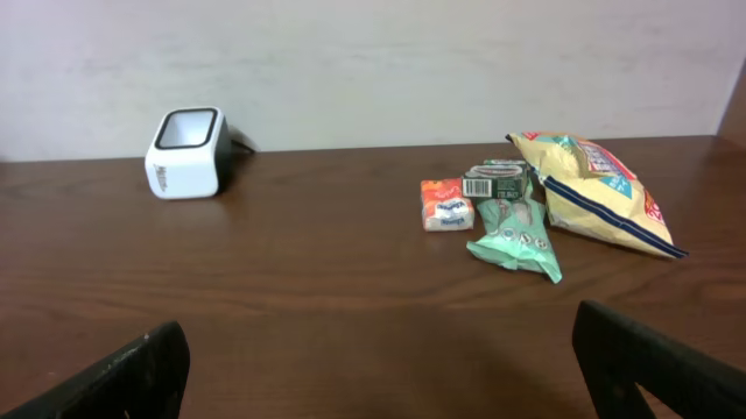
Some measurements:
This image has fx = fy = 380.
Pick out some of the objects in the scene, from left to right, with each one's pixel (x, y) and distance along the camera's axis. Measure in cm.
white square device: [189, 154], 45.9 cm
orange and white packet: [445, 208], 40.4 cm
dark green small box: [495, 178], 39.2 cm
mint green snack bag: [516, 236], 34.2 cm
yellow chip bag: [590, 192], 35.0 cm

